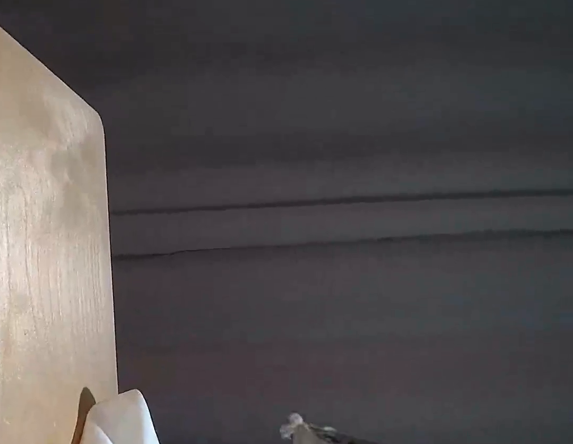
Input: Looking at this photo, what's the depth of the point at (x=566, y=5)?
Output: The distance between the lens and the point at (x=566, y=5) is 1075 mm.
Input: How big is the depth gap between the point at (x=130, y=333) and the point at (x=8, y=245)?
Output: The range offset of the point at (x=130, y=333) beyond the point at (x=8, y=245) is 755 mm.
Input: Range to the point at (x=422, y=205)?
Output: Along the camera's viewing axis, the point at (x=422, y=205) is 1026 mm out.
